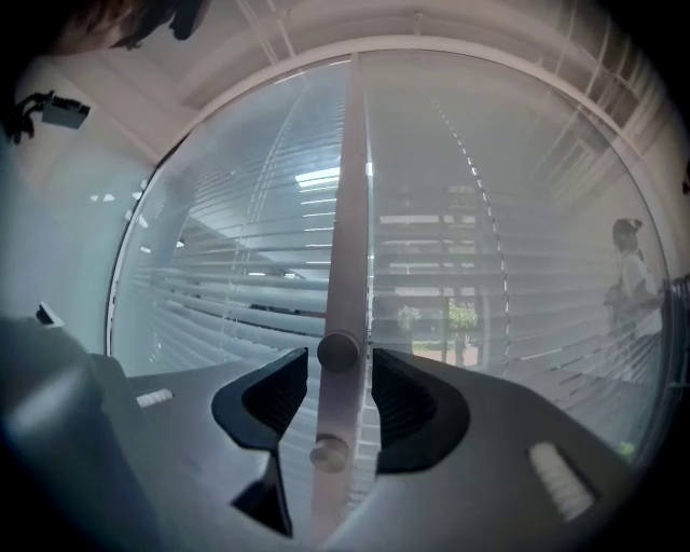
[INFO] the surface at x=294, y=368 distance from lens: 7.9 centimeters
[INFO] the surface at x=262, y=375/the surface at x=325, y=352 farther from lens: the surface at x=325, y=352
[INFO] camera depth of the surface at x=299, y=396: 7.9 centimeters
[INFO] depth at the surface at x=297, y=383: 7.9 centimeters
[INFO] Euclidean distance the surface at x=299, y=396 to the surface at x=325, y=352: 3.3 centimeters
